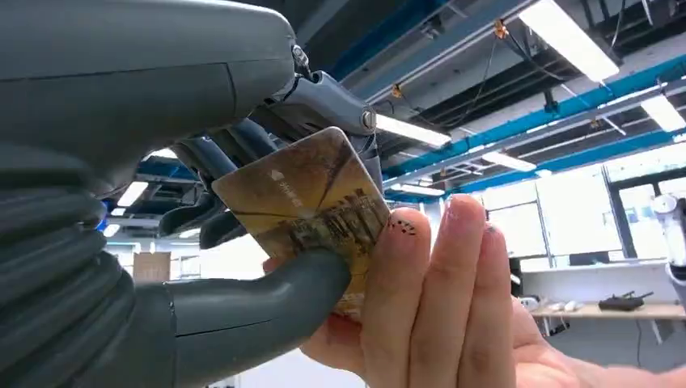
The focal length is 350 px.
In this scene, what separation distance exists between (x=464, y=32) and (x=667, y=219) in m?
1.700

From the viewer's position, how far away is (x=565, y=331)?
2.160 m

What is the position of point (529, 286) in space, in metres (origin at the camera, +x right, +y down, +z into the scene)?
(1.363, 0.654, 2.537)

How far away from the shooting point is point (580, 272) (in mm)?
2328

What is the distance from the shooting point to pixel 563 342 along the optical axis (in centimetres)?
216.0

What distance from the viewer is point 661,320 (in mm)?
1826

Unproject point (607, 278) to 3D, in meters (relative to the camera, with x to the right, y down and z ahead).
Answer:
(1.682, 0.517, 2.198)

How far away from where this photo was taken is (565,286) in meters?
2.367

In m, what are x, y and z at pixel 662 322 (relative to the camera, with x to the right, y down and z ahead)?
(1.685, 0.659, 1.827)

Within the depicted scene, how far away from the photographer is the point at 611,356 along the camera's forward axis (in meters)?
1.980

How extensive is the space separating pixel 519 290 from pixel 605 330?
59.4 centimetres

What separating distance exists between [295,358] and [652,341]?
2.288 m

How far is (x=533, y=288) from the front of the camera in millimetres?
2515

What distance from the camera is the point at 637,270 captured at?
82.63 inches

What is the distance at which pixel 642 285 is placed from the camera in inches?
80.88
